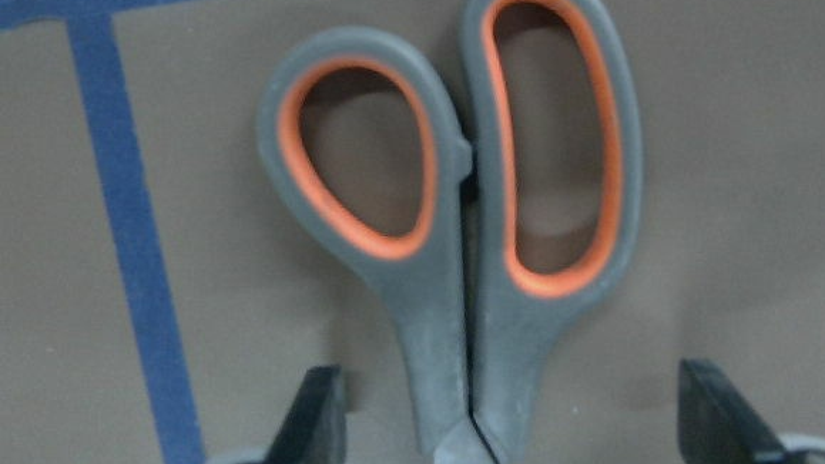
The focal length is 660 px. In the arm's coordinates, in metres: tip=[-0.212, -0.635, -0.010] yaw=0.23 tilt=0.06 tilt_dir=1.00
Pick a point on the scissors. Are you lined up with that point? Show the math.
Scissors: at (499, 313)
Spot straight below the gripper: (508, 390)
Error right in the picture ≈ -0.004 m
Error up in the picture ≈ 0.024 m
Picture right, in the arm's axes = (cos(yaw), sin(yaw)) = (cos(0.23), sin(0.23)) = (0.974, 0.228)
Picture up, in the arm's axes = (-sin(yaw), cos(yaw)) = (-0.228, 0.974)
Move = error right × picture right + error up × picture up = -0.004 × (0.974, 0.228) + 0.024 × (-0.228, 0.974) = (-0.009, 0.022) m
Target = tip + move = (-0.212, -0.635) + (-0.009, 0.022) = (-0.221, -0.613) m
Length of the move = √((-0.009)² + 0.022²) = 0.024 m
Lined up (within 0.02 m)? 0.024 ≥ 0.02, so no
